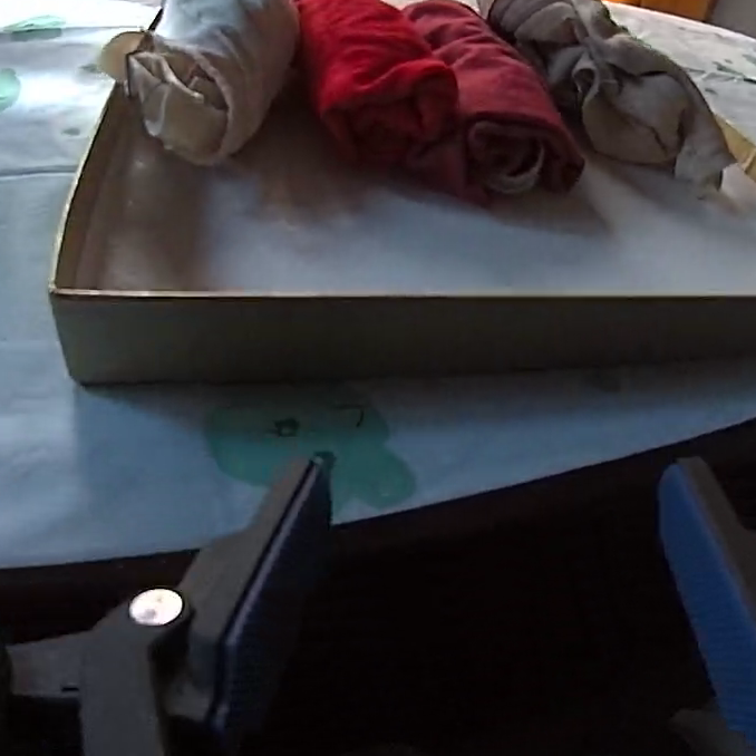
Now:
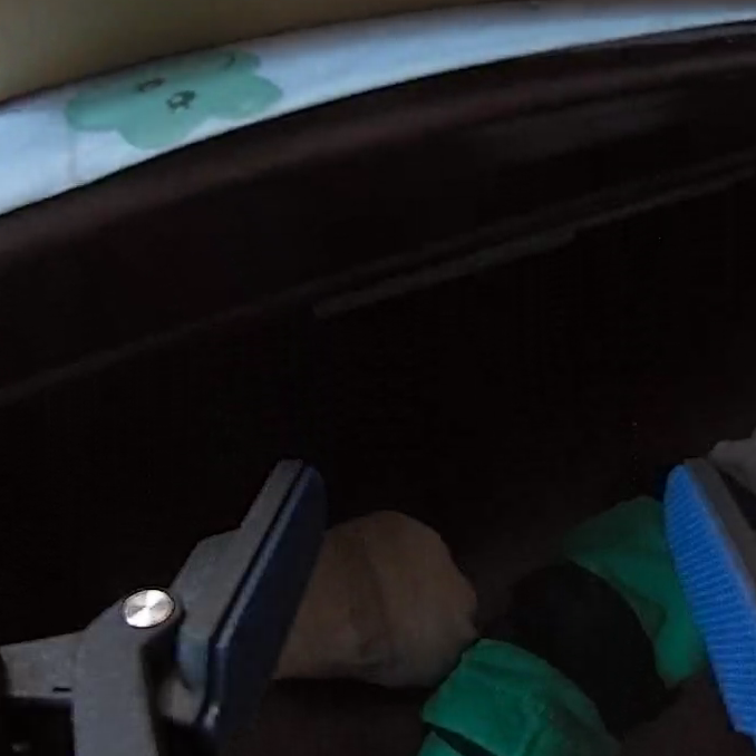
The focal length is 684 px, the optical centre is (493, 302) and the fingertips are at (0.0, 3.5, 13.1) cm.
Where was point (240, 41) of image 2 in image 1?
[361, 381]
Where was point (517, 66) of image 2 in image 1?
[605, 469]
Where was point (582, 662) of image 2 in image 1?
out of view
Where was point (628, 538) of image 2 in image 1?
out of view
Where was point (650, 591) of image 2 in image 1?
out of view
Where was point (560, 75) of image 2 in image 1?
[635, 473]
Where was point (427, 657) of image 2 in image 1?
out of view
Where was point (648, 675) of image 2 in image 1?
out of view
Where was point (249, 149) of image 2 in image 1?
[385, 531]
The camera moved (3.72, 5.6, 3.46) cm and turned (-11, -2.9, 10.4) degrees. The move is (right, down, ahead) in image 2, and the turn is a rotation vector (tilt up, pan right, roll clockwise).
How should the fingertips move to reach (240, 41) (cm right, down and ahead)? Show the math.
Same point in image 1: (361, 381)
Lens distortion: too large to triangulate
Depth ≈ 15.0 cm
Right of the camera ≈ -6.2 cm
Down from the camera ≈ -6.4 cm
Offset = (right, down, depth) - fingertips = (-6.2, -6.4, 15.0) - (0.0, 3.5, 13.1) = (-6.2, -9.9, 1.9) cm
Between the fingers? no
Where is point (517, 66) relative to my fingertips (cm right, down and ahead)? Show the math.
Same point in image 1: (605, 469)
Lens distortion: small
With the camera's turn undone = (605, 469) rotated by (11, 2.9, -10.4) degrees = (654, 311)
Disparity in y = 311 - 66 = 245 px
Pixels from centre = 311 - 302 = 9 px
Depth = (focal length * move down - pixels from centre * move ahead) / disparity = (684 * 5.6 - 9 * 3.46) / 245 = (3830.4 - 31.14) / 245 = 3799.26 / 245 = 15.5 cm
Right of the camera ≈ 0.6 cm
Down from the camera ≈ -5.6 cm
Offset = (right, down, depth) - fingertips = (0.6, -5.6, 15.5) - (0.0, 3.5, 13.1) = (0.6, -9.1, 2.4) cm
Between the fingers? no
